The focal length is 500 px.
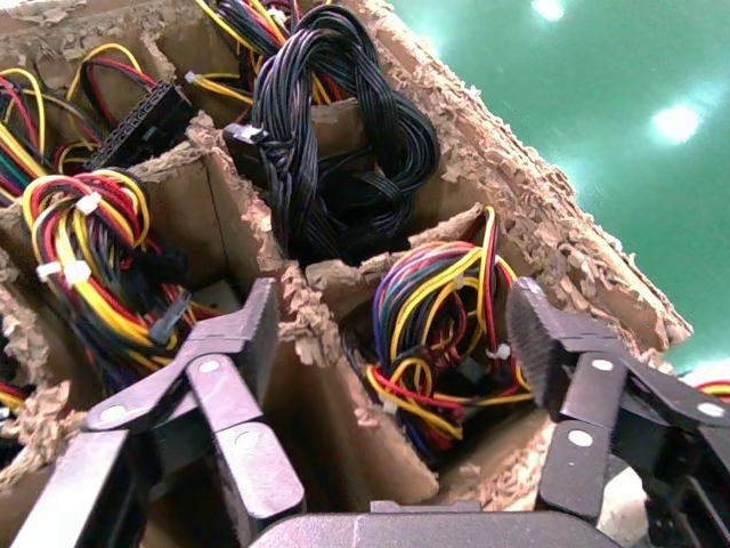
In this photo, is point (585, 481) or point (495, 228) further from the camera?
point (495, 228)

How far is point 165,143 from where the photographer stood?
8.41 inches

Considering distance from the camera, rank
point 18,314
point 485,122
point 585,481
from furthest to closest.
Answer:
1. point 485,122
2. point 18,314
3. point 585,481

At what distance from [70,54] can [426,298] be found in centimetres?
19.0

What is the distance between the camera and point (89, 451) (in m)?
0.084

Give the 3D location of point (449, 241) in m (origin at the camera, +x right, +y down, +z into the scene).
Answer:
(0.036, -0.014, 0.210)

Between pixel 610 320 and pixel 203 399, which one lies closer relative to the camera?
pixel 203 399

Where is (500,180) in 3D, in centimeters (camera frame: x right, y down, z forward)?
(5.7, -3.9, 21.2)

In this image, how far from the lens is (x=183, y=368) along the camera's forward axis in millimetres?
108

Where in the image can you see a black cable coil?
[330,137]

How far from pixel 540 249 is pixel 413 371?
0.077 metres

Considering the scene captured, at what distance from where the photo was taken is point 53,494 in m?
0.075

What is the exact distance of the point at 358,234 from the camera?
0.227 meters

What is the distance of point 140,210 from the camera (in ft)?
0.597

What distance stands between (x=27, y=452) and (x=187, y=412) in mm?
84

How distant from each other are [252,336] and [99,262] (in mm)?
61

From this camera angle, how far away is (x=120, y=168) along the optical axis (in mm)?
185

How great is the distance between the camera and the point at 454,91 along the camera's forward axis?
226 millimetres
